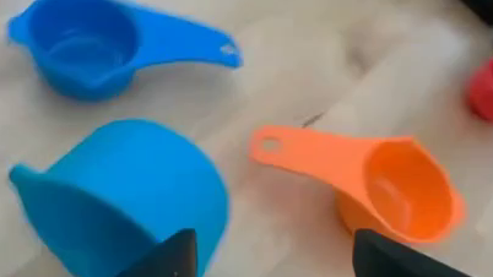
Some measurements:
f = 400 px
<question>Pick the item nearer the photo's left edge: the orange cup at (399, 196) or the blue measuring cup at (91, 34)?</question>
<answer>the blue measuring cup</answer>
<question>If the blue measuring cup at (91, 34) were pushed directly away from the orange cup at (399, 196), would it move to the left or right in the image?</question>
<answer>left</answer>
